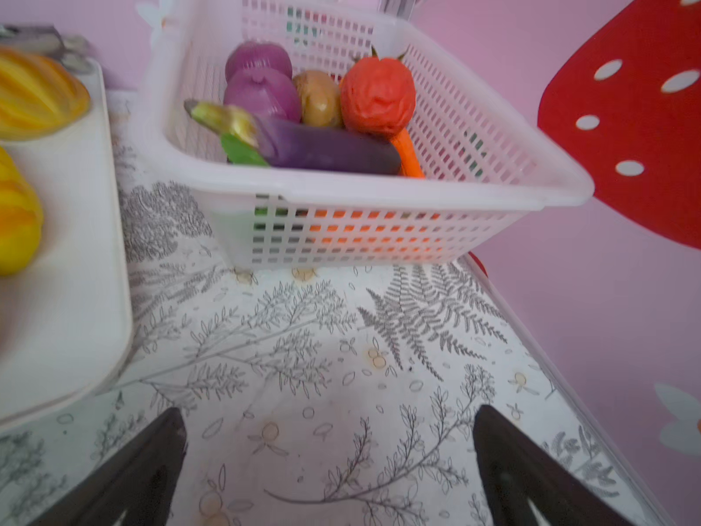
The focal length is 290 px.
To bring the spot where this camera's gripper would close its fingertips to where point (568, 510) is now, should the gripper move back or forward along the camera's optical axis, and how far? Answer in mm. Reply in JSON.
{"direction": "back", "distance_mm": 32}

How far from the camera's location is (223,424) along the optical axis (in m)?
0.151

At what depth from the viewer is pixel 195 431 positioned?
14.5 cm

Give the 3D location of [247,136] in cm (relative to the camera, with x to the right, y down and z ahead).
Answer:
(-6.5, -7.5, 18.0)

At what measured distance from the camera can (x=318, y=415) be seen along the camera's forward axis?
0.167 meters

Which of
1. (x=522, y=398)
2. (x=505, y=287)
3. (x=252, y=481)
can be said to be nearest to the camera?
(x=252, y=481)

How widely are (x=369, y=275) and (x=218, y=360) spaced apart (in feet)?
0.413

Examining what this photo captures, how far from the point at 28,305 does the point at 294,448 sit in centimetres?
16.4

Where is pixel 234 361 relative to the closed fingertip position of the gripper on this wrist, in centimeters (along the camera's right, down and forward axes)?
(-6.1, 0.6, 7.6)

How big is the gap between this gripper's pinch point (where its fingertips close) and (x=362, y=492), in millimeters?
84

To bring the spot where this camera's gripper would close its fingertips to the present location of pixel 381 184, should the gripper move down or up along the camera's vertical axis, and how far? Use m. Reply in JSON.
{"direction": "up", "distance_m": 0.082}

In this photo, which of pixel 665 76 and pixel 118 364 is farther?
pixel 665 76

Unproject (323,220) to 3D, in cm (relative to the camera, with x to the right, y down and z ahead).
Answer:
(-1.5, -2.2, 16.0)

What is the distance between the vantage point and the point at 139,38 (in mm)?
316

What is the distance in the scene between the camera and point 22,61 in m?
0.215

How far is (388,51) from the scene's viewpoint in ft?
1.264

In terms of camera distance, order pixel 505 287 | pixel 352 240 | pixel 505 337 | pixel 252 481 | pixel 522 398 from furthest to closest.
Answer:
pixel 505 287, pixel 505 337, pixel 522 398, pixel 352 240, pixel 252 481

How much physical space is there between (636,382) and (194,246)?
33.9 centimetres

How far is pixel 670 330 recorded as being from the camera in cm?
21.5

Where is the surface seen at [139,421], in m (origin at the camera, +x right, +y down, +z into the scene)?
(-0.105, 0.074, 0.140)

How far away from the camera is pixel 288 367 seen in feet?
0.587

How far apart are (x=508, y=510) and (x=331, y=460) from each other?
0.097 m

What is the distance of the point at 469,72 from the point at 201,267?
29.5 centimetres

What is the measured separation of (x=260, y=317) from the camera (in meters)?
0.193

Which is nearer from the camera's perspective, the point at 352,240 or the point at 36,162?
the point at 352,240

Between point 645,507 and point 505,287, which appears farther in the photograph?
point 505,287

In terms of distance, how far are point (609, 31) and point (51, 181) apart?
41.8 cm
